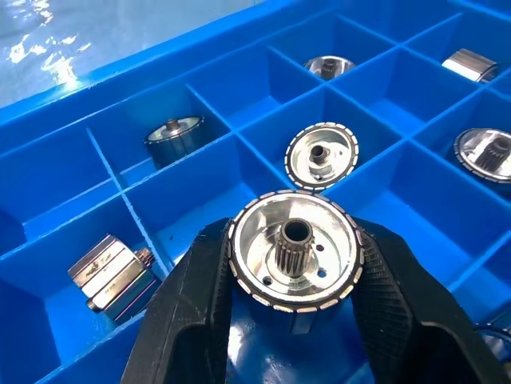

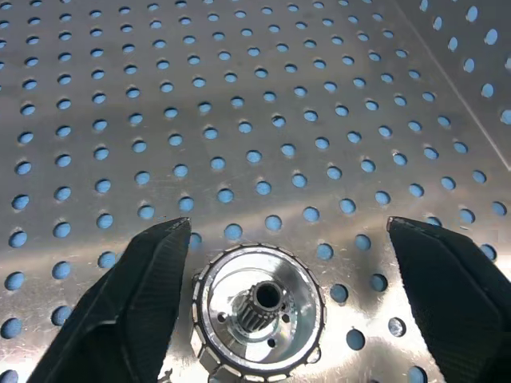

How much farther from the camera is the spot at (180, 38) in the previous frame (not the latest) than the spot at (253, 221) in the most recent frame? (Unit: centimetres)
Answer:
3.5 cm
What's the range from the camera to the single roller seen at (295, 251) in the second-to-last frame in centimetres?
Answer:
7.7 cm
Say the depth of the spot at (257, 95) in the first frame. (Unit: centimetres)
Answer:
21.0 cm
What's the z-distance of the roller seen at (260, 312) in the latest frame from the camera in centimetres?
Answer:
8.5 cm
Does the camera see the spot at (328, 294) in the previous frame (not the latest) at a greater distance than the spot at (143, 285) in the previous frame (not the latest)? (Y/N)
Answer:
N
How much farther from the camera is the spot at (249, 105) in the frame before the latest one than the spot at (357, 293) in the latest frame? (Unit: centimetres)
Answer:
9.1 cm
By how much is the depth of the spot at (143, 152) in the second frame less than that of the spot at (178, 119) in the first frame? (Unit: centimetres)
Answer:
3.5 cm
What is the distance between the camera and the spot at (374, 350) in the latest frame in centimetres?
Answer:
11.0 cm
